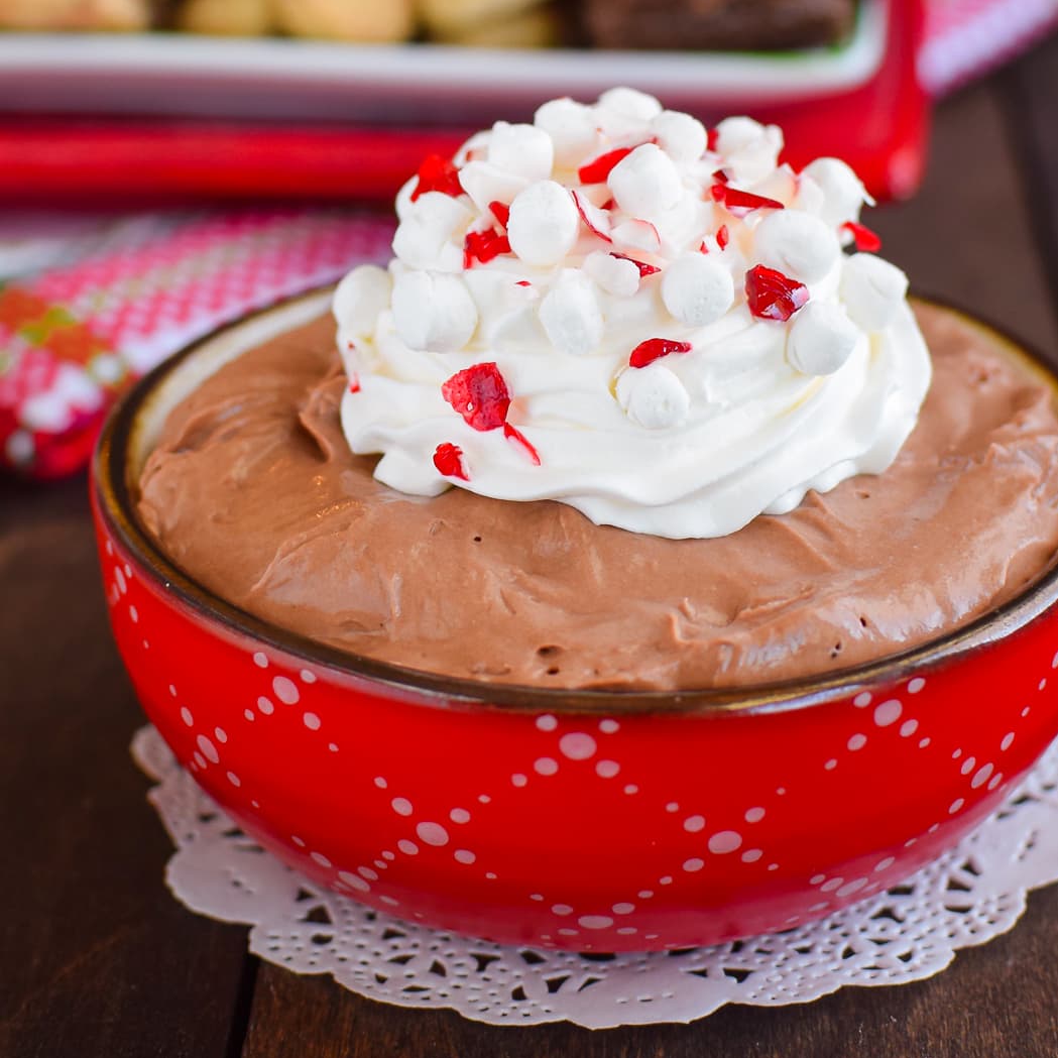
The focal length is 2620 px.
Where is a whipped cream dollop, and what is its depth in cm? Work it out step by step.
Pixel: (628, 321)
Edges: (334, 311), (917, 332)
Apparent size = √((917 - 334)² + (332 - 311)²) = 583 px
Real size ≈ 7.3 cm
Distance from the camera = focal length · real size / apparent size = 2620 · 7.3 / 583 = 32.8 cm
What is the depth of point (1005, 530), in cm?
32.1
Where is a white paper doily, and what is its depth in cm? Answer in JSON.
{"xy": [640, 980], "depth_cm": 32.0}
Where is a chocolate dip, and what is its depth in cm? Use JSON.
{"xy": [612, 583], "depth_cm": 31.2}
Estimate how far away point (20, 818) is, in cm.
35.6
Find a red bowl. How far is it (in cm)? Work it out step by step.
Pixel: (594, 758)
Edges: (144, 708), (1029, 766)
Apparent size = √((1029 - 144)² + (766 - 708)²) = 887 px
Real size ≈ 10.3 cm
Distance from the camera = focal length · real size / apparent size = 2620 · 10.3 / 887 = 30.4 cm
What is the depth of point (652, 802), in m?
0.30
